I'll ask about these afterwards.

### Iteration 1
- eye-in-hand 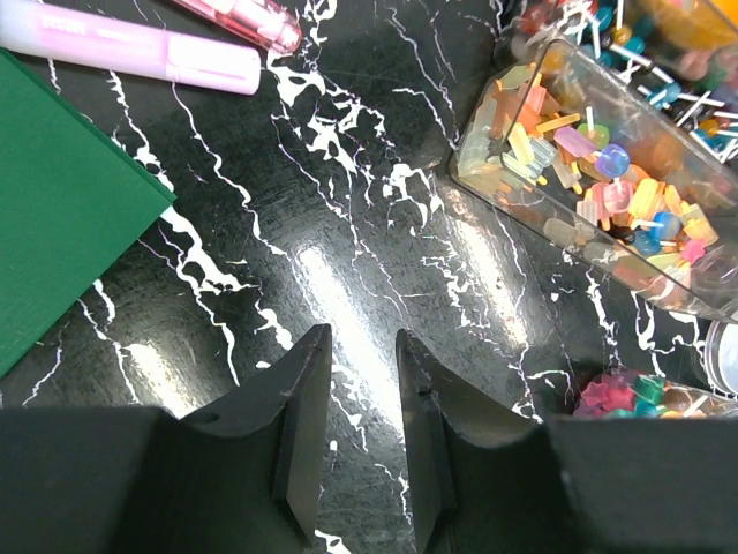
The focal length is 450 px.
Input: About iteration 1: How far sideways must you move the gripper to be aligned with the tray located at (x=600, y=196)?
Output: 6.6 inches to the right.

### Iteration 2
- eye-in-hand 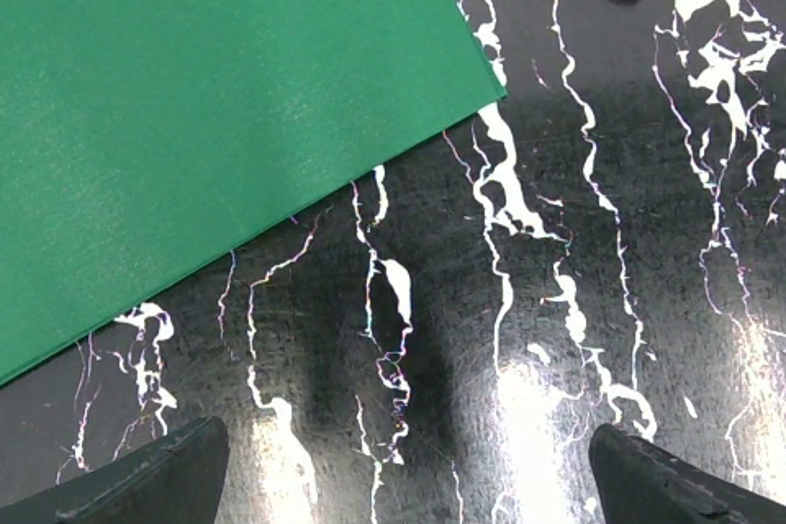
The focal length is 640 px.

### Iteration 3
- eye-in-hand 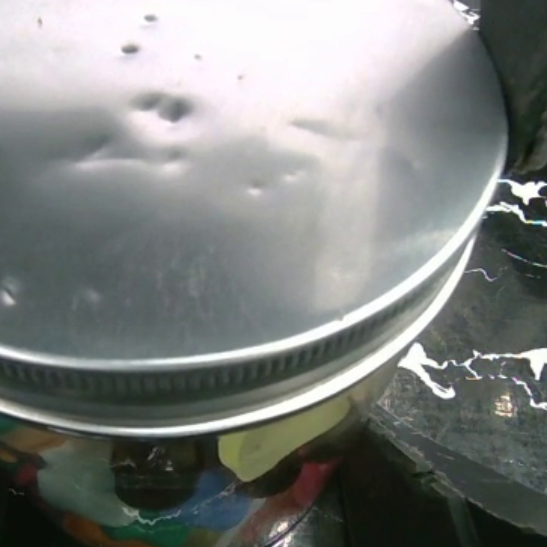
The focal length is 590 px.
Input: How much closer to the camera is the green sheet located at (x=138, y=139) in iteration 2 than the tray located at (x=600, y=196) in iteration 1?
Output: 3.0 inches.
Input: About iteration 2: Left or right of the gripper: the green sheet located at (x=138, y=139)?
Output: Left.
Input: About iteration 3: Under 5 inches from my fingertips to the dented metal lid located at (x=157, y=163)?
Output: Yep.
